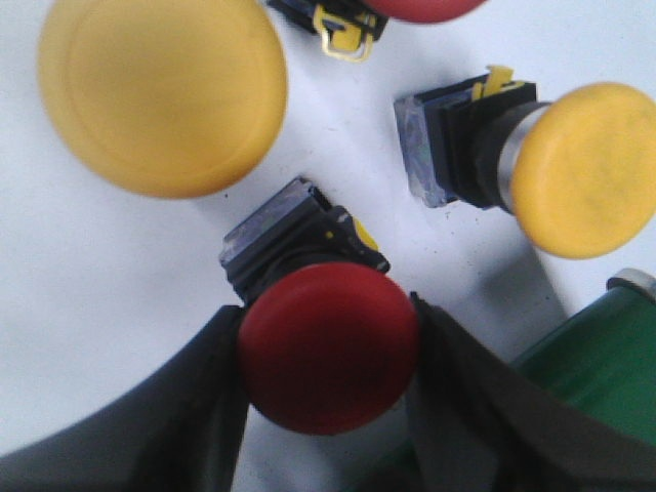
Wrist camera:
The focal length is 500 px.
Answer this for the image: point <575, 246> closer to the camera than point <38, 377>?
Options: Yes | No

Yes

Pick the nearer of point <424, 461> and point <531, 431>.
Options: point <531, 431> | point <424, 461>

point <531, 431>

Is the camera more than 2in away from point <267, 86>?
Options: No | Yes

Yes

